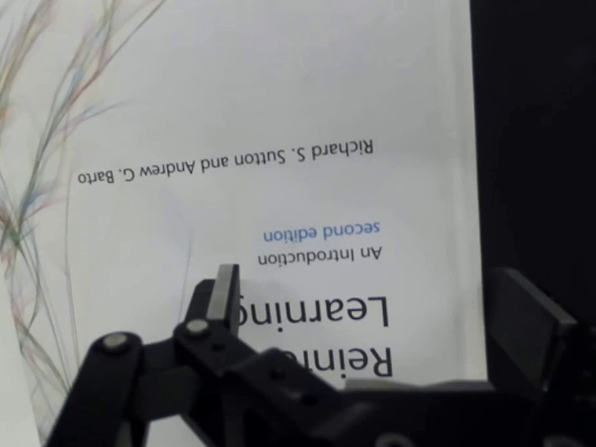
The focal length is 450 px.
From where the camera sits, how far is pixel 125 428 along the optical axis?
8.5cm

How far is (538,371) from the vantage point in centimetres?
13.0

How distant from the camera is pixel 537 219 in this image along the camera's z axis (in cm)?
19.3

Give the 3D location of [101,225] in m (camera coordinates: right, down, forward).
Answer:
(-0.089, 0.001, 0.198)

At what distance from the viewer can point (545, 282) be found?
197mm

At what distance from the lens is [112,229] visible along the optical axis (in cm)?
19.7

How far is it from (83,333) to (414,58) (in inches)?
7.49

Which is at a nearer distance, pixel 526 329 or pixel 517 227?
pixel 526 329

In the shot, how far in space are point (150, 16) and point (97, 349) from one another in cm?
14.1

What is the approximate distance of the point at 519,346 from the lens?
5.52 inches

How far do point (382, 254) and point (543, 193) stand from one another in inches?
2.78

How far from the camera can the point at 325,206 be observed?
0.614 feet

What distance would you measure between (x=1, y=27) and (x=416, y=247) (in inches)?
7.85

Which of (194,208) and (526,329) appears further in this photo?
(194,208)

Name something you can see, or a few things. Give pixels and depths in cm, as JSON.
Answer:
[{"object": "white book", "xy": [244, 200], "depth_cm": 19.0}]

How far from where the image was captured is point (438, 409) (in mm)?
87

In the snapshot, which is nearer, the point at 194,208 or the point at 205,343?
the point at 205,343

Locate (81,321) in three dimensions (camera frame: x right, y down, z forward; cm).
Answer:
(-10.2, 4.6, 20.6)
